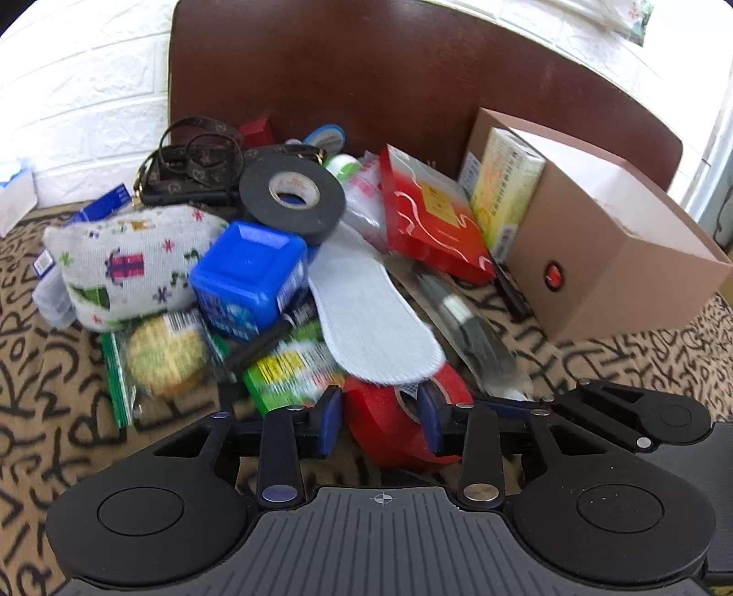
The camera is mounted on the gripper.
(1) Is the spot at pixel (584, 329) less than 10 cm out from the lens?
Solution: No.
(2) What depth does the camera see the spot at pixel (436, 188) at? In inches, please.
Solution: Roughly 12.4 in.
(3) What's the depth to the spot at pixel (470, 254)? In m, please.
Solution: Roughly 0.280 m.
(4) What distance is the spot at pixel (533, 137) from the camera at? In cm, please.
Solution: Roughly 38.0 cm.
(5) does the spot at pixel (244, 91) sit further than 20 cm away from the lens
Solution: Yes.
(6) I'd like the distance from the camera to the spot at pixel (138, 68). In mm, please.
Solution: Roughly 235 mm.
